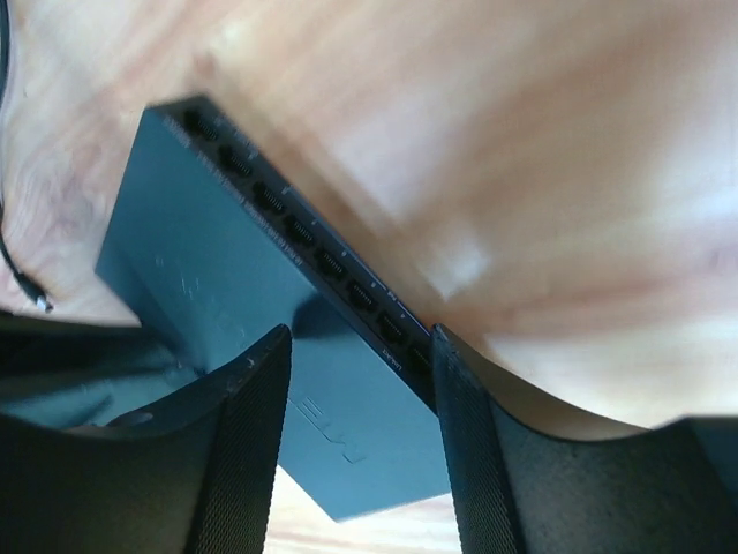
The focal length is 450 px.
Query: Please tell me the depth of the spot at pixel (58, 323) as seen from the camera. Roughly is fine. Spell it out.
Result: Twenty centimetres.
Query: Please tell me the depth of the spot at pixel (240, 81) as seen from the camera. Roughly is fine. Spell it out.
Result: Fourteen centimetres.
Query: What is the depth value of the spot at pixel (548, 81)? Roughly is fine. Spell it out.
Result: Ten centimetres.
